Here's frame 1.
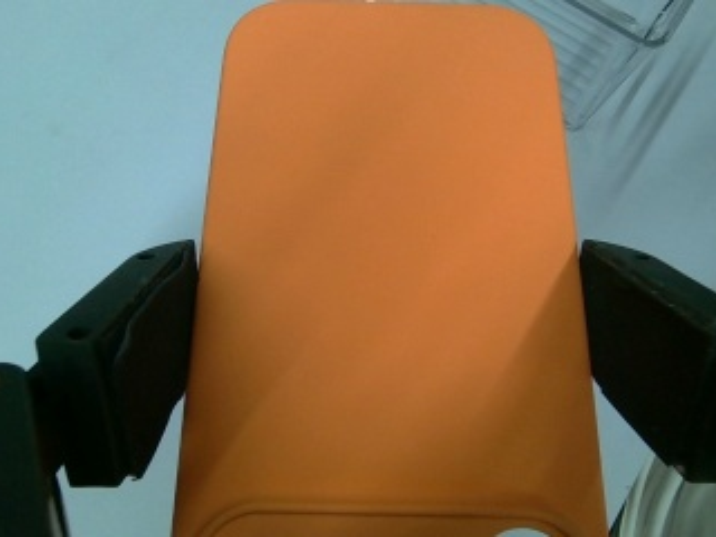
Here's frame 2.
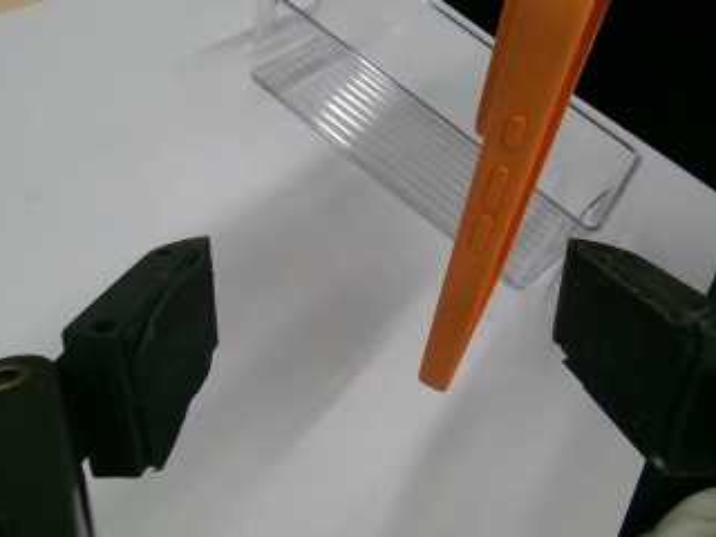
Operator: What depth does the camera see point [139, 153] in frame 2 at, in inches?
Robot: 11.8
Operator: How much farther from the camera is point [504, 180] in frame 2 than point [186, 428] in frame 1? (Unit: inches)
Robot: 1.1
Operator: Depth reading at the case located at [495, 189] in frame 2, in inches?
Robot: 4.3
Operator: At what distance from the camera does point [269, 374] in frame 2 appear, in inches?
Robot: 9.9
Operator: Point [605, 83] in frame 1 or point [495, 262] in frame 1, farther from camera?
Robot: point [605, 83] in frame 1
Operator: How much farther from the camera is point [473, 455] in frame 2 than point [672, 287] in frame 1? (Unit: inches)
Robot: 7.3
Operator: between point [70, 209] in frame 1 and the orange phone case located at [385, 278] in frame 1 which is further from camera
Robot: point [70, 209] in frame 1
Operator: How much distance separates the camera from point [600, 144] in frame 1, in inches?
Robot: 11.1
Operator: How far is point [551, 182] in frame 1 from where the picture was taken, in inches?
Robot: 3.6
